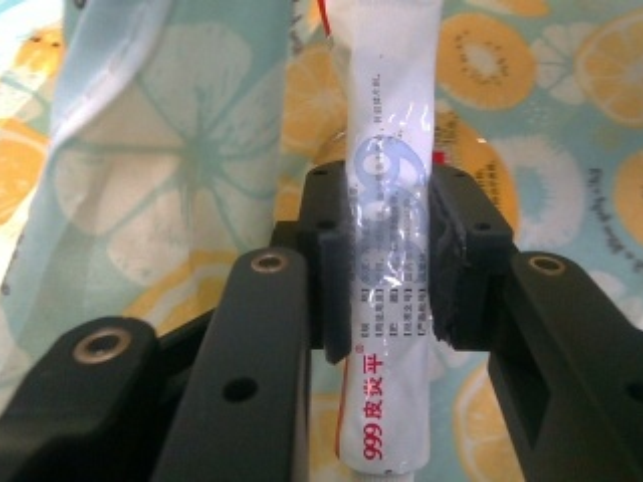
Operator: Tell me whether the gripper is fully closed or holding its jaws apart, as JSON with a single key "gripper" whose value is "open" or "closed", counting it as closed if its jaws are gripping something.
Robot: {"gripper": "closed"}
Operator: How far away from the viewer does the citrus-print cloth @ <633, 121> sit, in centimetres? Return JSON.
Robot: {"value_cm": 16.9}
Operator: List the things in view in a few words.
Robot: Black gripper, white tube, fruit-print cloth
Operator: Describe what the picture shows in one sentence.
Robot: A black two-jawed gripper holds a white tube with red and dark printed text above a light blue cloth patterned with fruit slices.
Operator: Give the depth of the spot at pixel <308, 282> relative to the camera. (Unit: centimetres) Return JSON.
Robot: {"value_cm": 8.3}
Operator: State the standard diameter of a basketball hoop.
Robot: A standard basketball hoop is 18 inches (about 46 cm) across on the inside.
